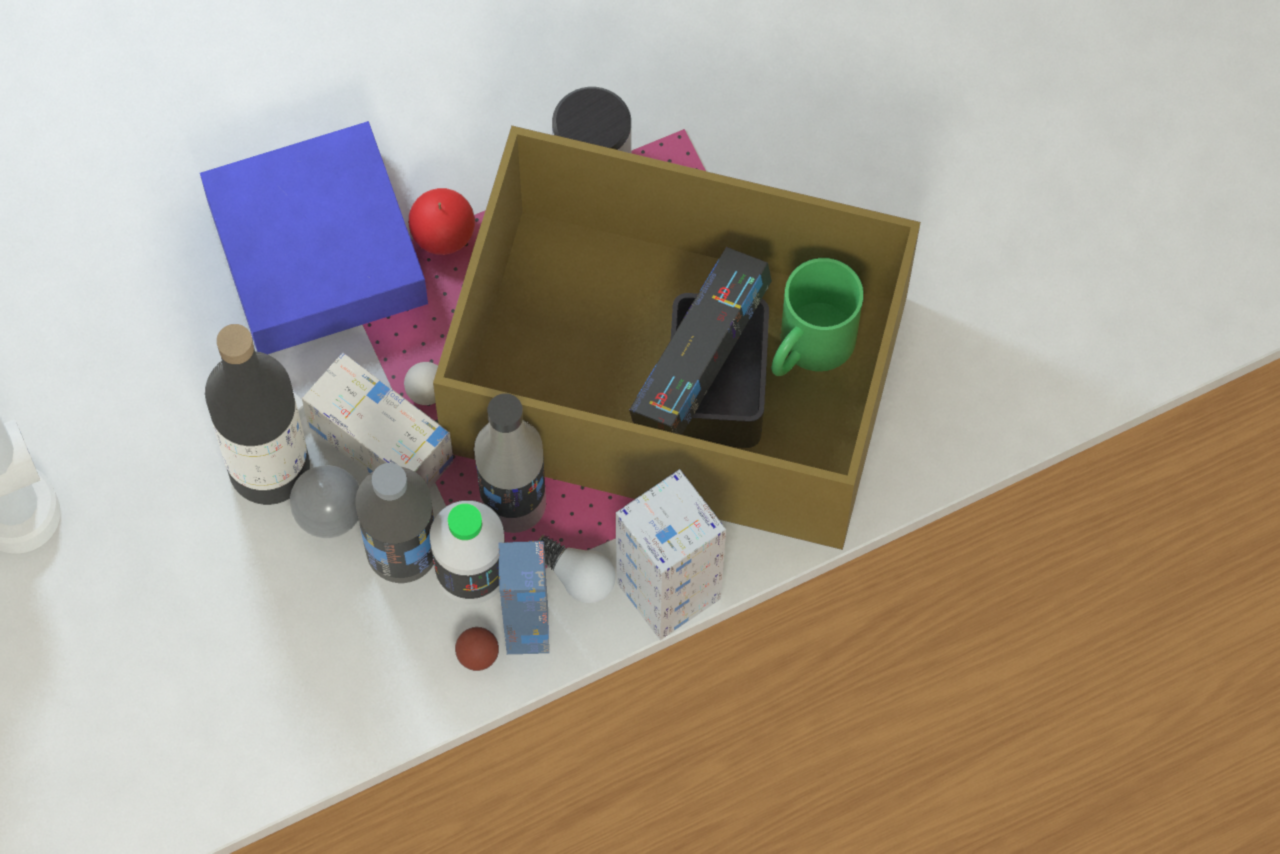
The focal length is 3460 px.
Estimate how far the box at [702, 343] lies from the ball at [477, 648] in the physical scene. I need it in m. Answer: About 0.34 m.
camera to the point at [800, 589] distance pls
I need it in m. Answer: About 3.96 m.
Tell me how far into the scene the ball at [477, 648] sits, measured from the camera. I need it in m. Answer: About 3.09 m.
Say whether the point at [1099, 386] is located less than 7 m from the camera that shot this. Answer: Yes.
